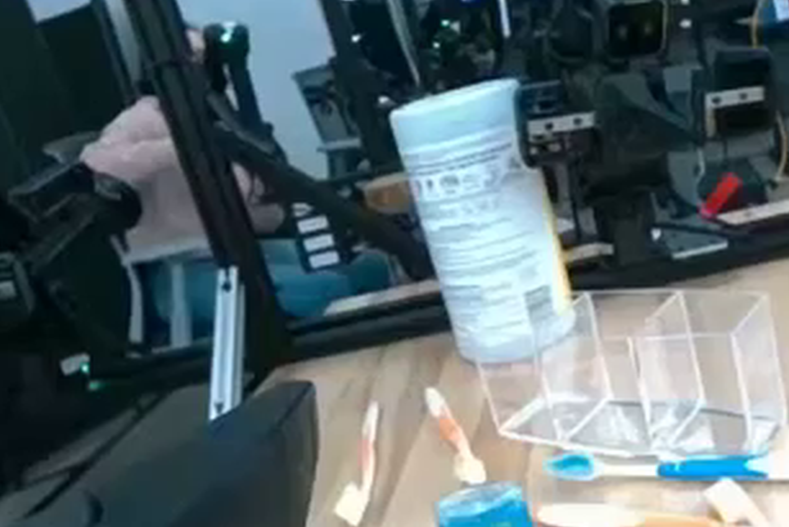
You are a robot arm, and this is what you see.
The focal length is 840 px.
<question>Tell me how wide the larger frosted whitish cup is. Tell me briefly.</question>
<answer>roughly 10.1cm</answer>
<question>Please report the distance between the lens and the larger frosted whitish cup. Tell me briefly.</question>
<answer>I'd estimate 63.9cm.</answer>
<question>Check the length of the larger frosted whitish cup. Tell me briefly.</question>
<answer>That's around 21.5cm.</answer>
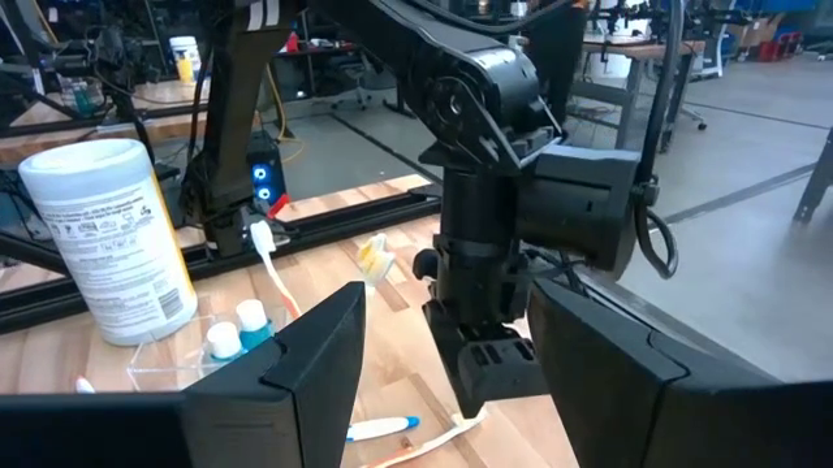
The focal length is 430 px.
<question>Please report the distance between the lens and the white canister. Tell me briefly.</question>
<answer>I'd estimate 42.0cm.</answer>
<question>Check the length of the white canister. Tell me briefly.</question>
<answer>That's around 22.7cm.</answer>
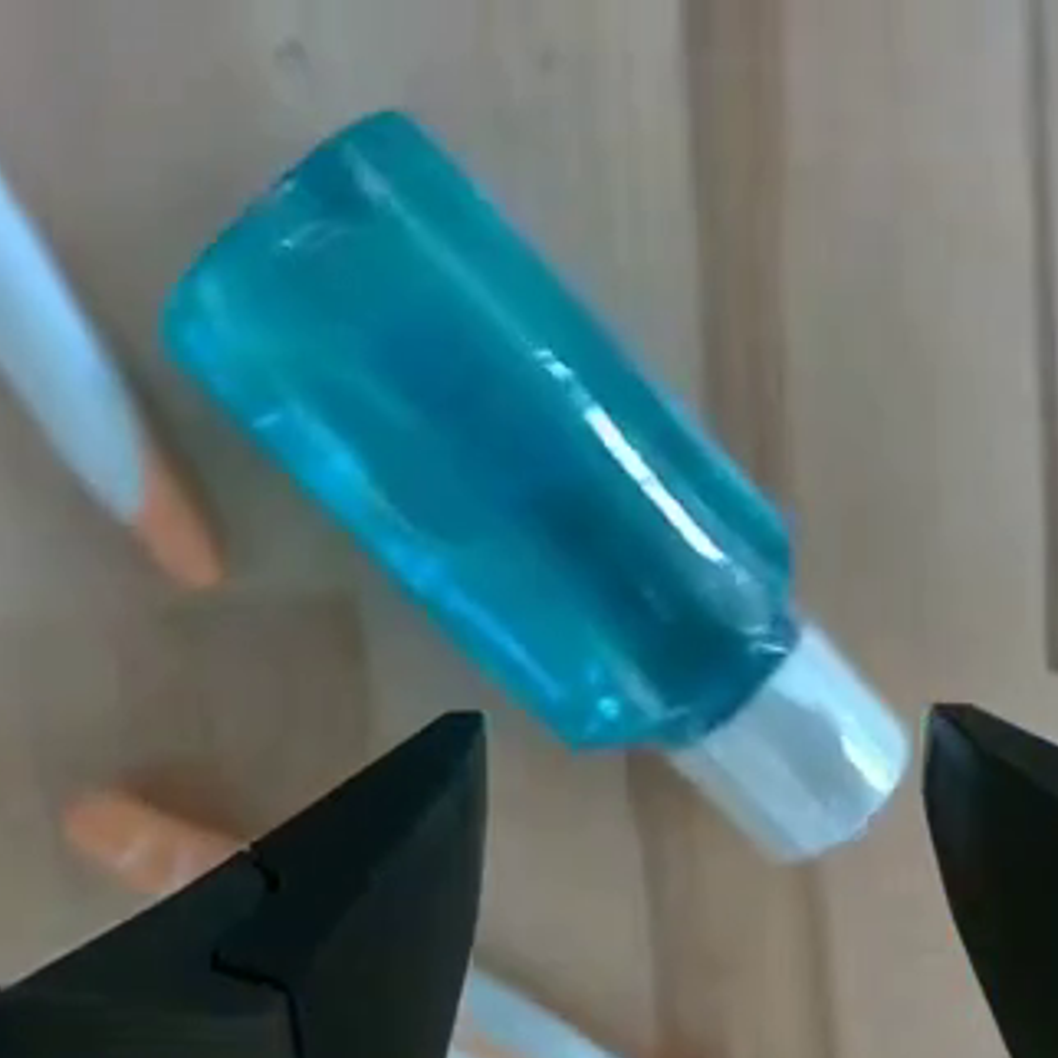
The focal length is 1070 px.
<question>Please report the distance between the lens and the white cap. Tell me briefly.</question>
<answer>I'd estimate 11.7cm.</answer>
